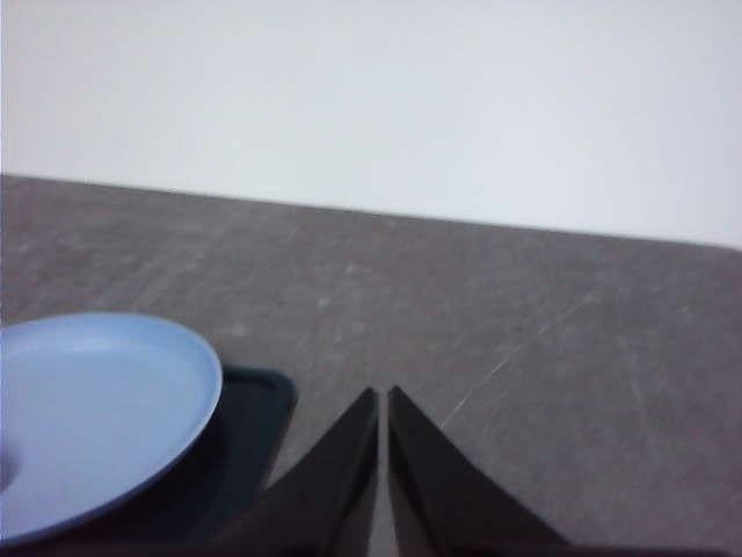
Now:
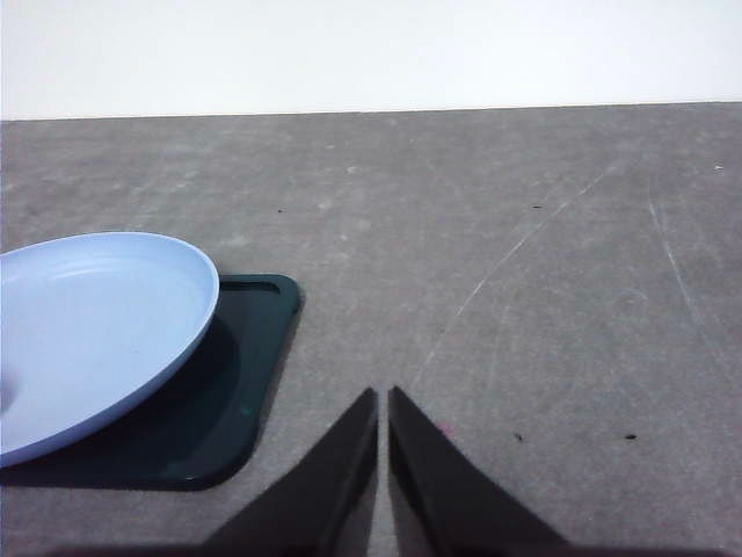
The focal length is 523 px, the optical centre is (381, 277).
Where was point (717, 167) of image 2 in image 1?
[683, 308]
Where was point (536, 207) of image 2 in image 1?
[518, 328]
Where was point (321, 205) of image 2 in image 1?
[320, 303]
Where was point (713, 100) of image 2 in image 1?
[684, 240]
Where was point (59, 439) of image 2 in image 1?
[62, 526]
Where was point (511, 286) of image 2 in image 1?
[490, 407]
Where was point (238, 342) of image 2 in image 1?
[231, 438]
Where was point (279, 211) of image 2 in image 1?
[281, 304]
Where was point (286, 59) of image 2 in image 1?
[302, 157]
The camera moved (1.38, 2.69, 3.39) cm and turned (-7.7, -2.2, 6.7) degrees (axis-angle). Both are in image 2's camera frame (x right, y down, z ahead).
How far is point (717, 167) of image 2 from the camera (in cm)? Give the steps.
Same point in image 1: (683, 308)
Lens distortion: small
Corrected for the turn = (683, 308) rotated by (7.7, 2.2, -6.7) degrees = (710, 200)
Disparity in y = 200 - 167 = 33 px
Pixels from centre = 200 - 277 = -77 px
Depth = (focal length * move down - pixels from centre * move ahead) / disparity = (523 * 2.69 - (-77) * 3.39) / 33 = (1406.87 - (-261.03)) / 33 = 1667.9 / 33 = 50.5 cm
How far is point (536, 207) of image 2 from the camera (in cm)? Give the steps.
Same point in image 1: (518, 328)
Lens distortion: small
Corrected for the turn = (518, 328) rotated by (7.7, 2.2, -6.7) degrees = (540, 240)
Disparity in y = 240 - 207 = 33 px
Pixels from centre = 240 - 277 = -37 px
Depth = (focal length * move down - pixels from centre * move ahead) / disparity = (523 * 2.69 - (-37) * 3.39) / 33 = (1406.87 - (-125.43)) / 33 = 1532.3 / 33 = 46.4 cm
